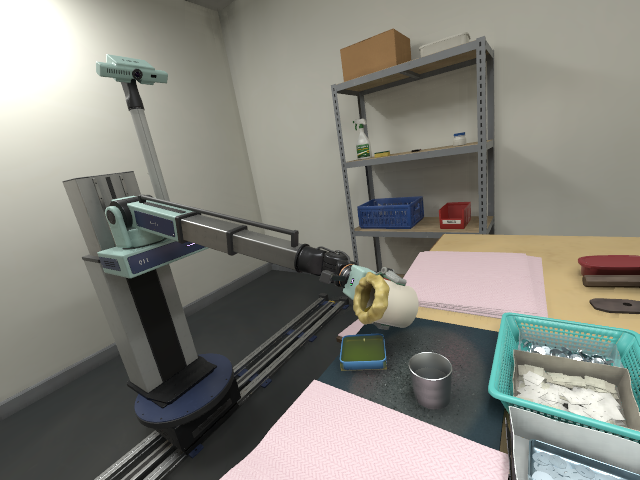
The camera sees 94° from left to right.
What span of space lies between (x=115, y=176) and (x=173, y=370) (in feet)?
3.067

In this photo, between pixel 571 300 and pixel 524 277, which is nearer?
pixel 571 300

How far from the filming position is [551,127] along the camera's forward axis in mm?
1738

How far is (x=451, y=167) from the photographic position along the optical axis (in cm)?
210.1

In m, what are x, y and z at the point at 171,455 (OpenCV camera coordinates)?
(-0.638, 0.926, 1.294)

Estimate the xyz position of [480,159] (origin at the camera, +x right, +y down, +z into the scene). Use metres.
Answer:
(0.872, -0.437, 1.638)

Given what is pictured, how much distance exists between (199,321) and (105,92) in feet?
6.021

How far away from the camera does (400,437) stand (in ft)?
1.433

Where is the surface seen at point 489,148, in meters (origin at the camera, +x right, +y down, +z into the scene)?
(0.984, -0.531, 1.750)

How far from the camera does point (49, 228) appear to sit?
1.890 m

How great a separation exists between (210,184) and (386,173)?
1606mm

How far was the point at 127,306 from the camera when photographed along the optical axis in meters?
1.293

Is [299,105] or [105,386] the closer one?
[105,386]

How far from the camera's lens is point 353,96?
7.672 feet

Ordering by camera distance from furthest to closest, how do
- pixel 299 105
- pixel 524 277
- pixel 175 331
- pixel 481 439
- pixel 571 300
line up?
pixel 299 105 → pixel 175 331 → pixel 524 277 → pixel 571 300 → pixel 481 439

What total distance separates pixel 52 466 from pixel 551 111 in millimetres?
3119

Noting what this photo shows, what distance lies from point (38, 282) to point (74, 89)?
1258 millimetres

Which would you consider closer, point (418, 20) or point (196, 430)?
point (196, 430)

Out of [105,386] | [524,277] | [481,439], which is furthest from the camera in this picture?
[105,386]

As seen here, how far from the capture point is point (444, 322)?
2.268 feet

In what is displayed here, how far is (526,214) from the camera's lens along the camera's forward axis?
6.354 ft

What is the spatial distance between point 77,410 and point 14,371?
0.471 meters

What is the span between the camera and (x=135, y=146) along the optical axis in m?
2.279
